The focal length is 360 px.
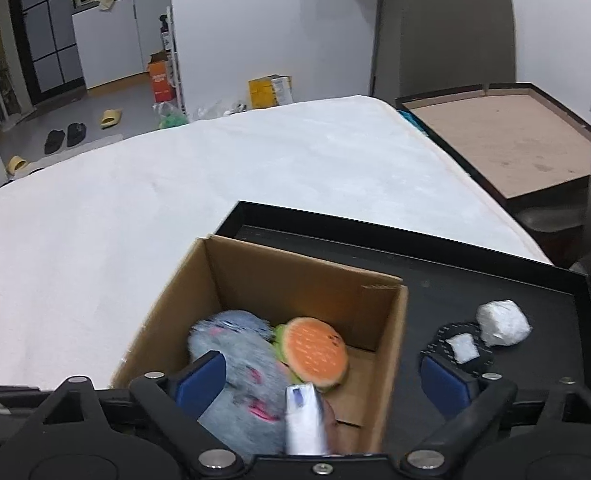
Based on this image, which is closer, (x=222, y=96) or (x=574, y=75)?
(x=574, y=75)

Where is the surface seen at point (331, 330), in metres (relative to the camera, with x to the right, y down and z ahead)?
(0.026, 0.067, 0.257)

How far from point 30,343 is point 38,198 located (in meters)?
0.313

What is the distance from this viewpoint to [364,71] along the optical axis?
151.8cm

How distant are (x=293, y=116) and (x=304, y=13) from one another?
3.246ft

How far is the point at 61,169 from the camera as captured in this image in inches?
21.84

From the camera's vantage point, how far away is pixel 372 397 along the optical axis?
0.210 m

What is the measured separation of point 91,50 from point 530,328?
9.211 feet

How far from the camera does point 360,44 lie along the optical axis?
142.9 centimetres

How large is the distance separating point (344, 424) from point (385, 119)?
51.1 centimetres

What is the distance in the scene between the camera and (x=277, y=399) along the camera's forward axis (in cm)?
19.4

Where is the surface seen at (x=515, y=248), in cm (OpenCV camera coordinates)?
(25.4, 0.5, 35.7)

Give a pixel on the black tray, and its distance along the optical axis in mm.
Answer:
(504, 281), 320 mm

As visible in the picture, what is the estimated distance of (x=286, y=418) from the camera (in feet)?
0.579

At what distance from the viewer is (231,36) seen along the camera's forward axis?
127.3 centimetres

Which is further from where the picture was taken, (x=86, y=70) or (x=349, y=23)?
(x=86, y=70)

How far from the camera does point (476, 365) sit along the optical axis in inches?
9.75

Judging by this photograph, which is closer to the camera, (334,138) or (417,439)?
(417,439)
